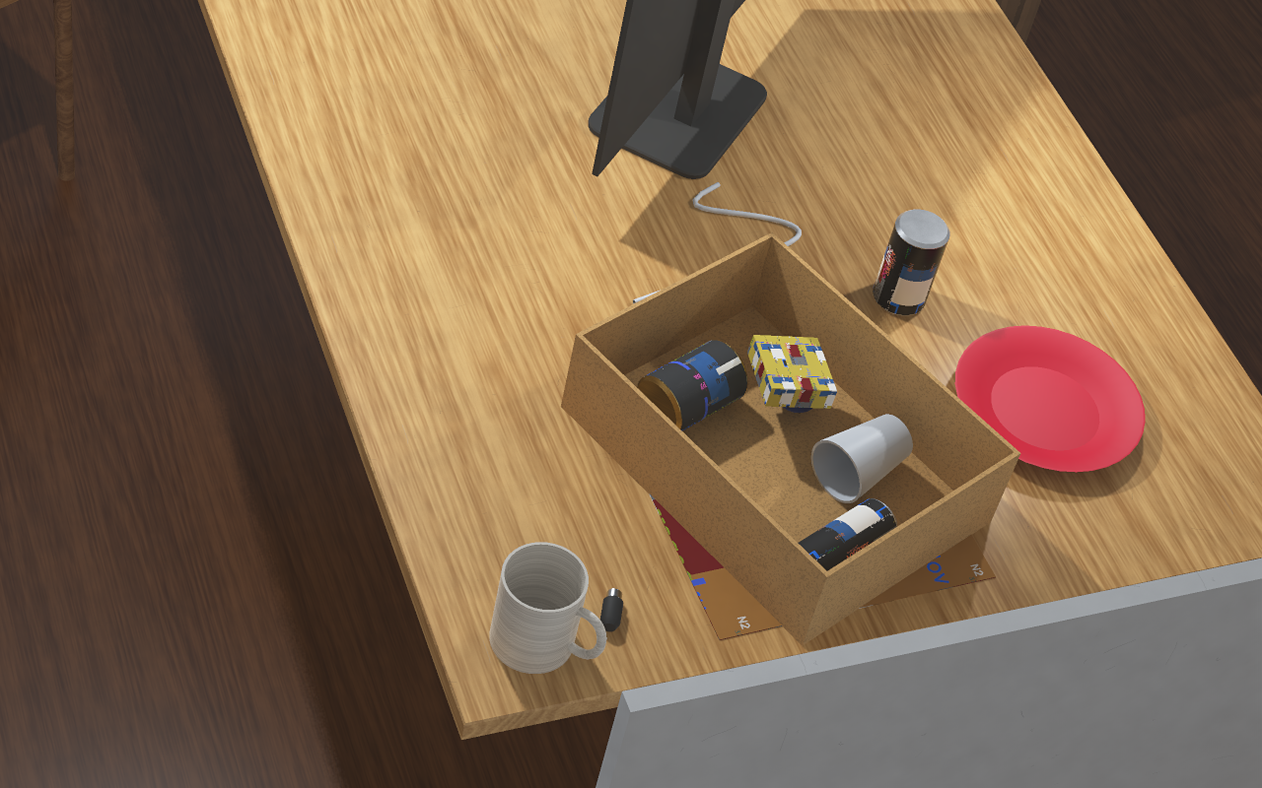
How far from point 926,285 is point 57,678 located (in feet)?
4.52

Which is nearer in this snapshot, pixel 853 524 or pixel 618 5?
pixel 853 524

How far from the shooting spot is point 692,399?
102.27 inches

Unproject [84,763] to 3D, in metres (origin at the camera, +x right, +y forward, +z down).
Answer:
(-0.751, 3.228, 0.509)

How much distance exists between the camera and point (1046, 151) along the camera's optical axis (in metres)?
3.08

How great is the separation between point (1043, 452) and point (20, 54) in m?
2.23

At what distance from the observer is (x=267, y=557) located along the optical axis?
351.3 centimetres

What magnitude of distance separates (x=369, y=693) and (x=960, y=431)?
1144 millimetres

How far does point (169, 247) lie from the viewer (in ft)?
12.81

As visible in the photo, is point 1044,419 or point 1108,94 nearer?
point 1044,419

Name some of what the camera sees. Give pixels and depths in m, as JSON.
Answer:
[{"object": "mug", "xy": [539, 629], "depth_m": 2.341}, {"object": "plate", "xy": [1052, 397], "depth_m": 2.776}]

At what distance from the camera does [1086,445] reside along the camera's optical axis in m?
2.73

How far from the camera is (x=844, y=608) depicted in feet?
8.16

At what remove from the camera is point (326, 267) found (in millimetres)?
2734

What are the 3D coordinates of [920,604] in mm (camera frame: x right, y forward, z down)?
(313, 2539, 228)

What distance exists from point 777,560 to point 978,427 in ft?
0.97

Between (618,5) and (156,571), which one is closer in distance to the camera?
(618,5)

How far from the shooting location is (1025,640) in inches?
76.96
